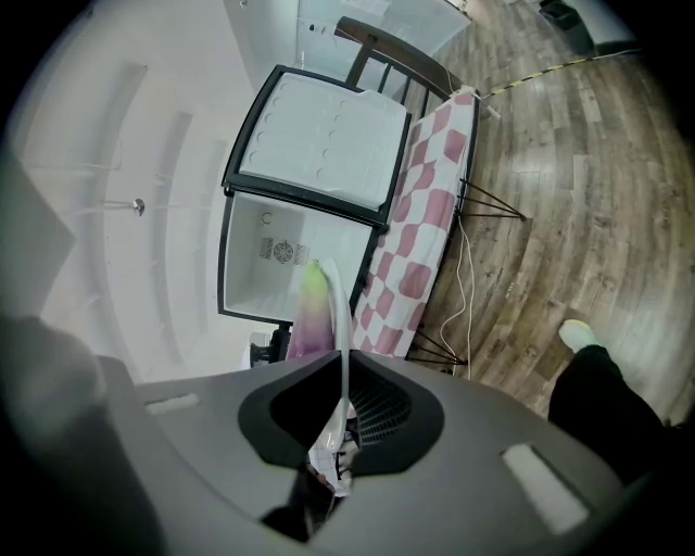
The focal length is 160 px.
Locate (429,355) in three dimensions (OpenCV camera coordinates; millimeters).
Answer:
(609, 609, 1086)

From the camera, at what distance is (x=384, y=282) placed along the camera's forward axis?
1.582ft

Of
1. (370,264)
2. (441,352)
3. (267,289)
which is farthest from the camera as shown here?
(441,352)

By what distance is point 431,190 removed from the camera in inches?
13.81

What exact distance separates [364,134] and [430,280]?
0.44 metres

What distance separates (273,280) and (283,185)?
46.4cm

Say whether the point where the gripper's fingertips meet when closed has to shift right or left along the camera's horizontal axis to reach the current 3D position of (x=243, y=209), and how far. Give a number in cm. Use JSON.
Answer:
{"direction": "left", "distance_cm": 32.5}

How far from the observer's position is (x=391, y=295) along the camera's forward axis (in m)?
0.44

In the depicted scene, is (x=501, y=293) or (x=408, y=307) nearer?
(x=408, y=307)

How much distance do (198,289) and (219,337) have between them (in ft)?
4.14

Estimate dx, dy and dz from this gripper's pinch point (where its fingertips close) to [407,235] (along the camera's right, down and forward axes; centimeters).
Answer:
(16.5, -15.9, 31.0)

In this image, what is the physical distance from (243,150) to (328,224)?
420 mm

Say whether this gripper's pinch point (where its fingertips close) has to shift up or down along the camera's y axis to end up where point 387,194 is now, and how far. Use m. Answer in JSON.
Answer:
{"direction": "up", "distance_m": 0.275}

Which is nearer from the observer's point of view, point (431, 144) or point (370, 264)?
point (431, 144)

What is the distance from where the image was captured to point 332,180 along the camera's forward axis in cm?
40.0

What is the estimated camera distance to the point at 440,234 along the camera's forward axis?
35.8 centimetres

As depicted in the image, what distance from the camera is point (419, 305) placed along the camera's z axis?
1.358ft

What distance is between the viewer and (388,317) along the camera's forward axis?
430 millimetres

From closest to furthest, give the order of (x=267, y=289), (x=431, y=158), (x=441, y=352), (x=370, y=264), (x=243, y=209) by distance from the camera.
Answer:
(x=431, y=158), (x=243, y=209), (x=370, y=264), (x=267, y=289), (x=441, y=352)

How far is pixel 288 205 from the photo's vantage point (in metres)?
0.46

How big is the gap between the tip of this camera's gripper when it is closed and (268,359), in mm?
1139

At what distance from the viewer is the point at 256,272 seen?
68.3 cm

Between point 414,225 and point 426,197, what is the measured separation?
0.08m

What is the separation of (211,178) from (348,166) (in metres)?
4.17

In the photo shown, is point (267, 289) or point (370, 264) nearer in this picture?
point (370, 264)

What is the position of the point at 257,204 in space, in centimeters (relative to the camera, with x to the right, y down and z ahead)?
(-34.1, -26.4, 54.6)

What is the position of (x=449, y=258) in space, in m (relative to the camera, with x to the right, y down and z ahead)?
(0.753, -0.118, 1.112)
